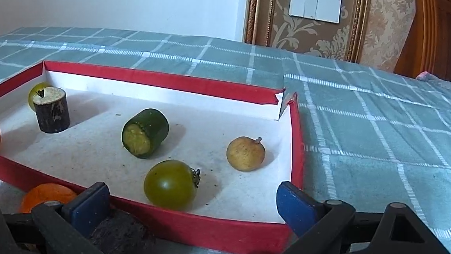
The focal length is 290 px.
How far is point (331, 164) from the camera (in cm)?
24.8
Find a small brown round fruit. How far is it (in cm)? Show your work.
Pixel: (245, 152)
Edges: (226, 154), (264, 154)
Size in the image = 264 - 226 = 38 px
True size ≈ 3.0 cm
Depth = focal length · true size / size in the image = 290 · 3.0 / 38 = 22.9 cm
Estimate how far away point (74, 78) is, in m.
0.34
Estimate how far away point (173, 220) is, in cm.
15.2
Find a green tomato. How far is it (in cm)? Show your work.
Pixel: (171, 182)
Edges: (145, 177), (195, 190)
Size in the image = √((195 - 145)² + (190 - 177)²) = 52 px
True size ≈ 3.3 cm
Depth = focal length · true size / size in the image = 290 · 3.3 / 52 = 18.4 cm
